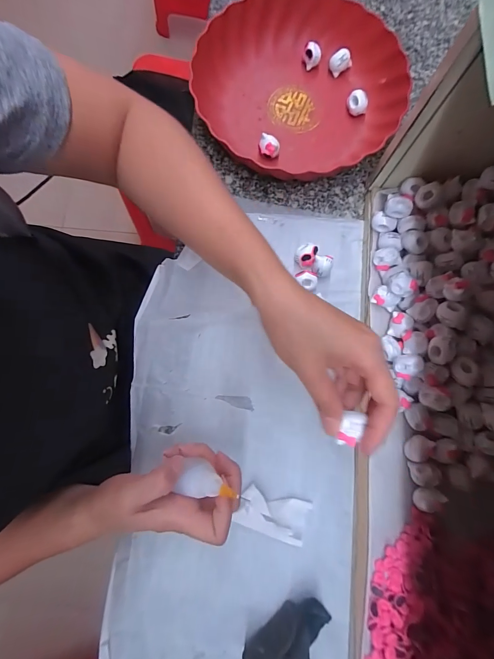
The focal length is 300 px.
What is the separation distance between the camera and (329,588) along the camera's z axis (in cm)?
29.0

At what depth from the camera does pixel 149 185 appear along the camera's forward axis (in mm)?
240

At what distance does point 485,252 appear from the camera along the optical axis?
274mm

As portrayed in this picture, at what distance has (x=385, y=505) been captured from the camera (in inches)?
11.36

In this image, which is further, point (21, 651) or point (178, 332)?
point (21, 651)

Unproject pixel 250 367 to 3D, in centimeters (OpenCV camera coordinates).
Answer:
(0.4, 3.8, 31.6)

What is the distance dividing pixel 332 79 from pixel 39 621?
1634mm

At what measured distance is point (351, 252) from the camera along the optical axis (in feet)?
1.140

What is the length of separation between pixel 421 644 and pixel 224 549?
17.9 cm

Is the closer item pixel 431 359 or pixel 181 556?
pixel 431 359

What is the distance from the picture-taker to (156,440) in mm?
310

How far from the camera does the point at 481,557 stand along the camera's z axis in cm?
26.8

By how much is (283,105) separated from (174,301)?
0.954 feet

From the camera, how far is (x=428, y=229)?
11.76 inches

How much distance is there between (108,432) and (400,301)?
0.319 metres

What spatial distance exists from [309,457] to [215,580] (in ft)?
0.477

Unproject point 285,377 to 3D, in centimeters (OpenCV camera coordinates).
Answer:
(4.1, 4.8, 31.0)

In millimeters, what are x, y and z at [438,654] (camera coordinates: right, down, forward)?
(158, 266, 254)

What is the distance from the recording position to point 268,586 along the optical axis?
28.9 centimetres

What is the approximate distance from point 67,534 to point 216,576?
145 millimetres

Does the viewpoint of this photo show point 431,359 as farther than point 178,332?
No
